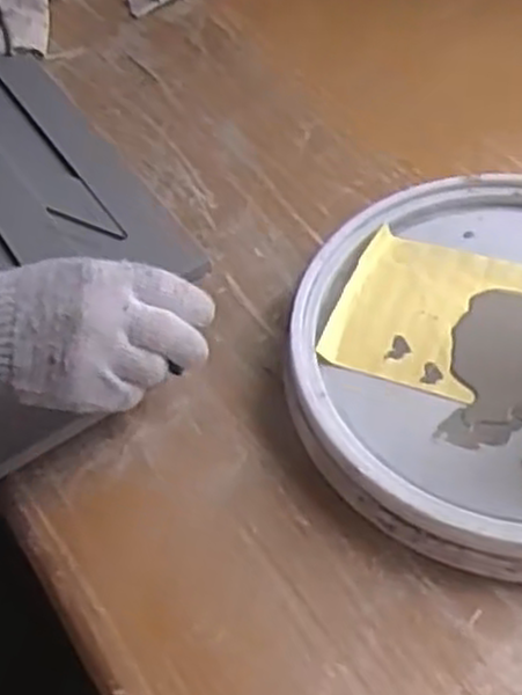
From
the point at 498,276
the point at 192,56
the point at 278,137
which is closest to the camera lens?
the point at 498,276

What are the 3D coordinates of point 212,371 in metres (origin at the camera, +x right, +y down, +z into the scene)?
(-0.034, 0.016, 0.629)

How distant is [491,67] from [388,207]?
0.860 feet

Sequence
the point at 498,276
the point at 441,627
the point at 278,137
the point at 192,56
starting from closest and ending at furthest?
the point at 441,627 → the point at 498,276 → the point at 278,137 → the point at 192,56

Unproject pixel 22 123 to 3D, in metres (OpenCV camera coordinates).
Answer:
(-0.215, -0.202, 0.802)

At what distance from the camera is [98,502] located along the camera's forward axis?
22.65 inches

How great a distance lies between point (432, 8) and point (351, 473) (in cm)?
58.9

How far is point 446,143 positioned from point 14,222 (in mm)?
370

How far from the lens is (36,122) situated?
80.7 centimetres

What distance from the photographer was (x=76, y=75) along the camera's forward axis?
0.87 metres

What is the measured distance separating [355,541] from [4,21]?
65.0 cm

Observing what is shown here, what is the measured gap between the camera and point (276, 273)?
68.8cm

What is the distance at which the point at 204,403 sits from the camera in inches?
24.19

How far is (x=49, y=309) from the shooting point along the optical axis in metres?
0.50

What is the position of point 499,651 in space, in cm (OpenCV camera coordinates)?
(12.9, 16.4, 50.5)

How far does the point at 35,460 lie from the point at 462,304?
305mm

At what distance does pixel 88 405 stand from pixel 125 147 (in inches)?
13.25

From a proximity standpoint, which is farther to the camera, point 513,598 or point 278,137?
point 278,137

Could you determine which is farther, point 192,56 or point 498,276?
point 192,56

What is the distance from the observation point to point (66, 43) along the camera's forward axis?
35.68 inches

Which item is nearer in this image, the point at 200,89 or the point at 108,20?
the point at 200,89

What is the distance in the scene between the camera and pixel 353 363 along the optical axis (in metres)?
0.60

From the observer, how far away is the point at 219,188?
0.75 metres
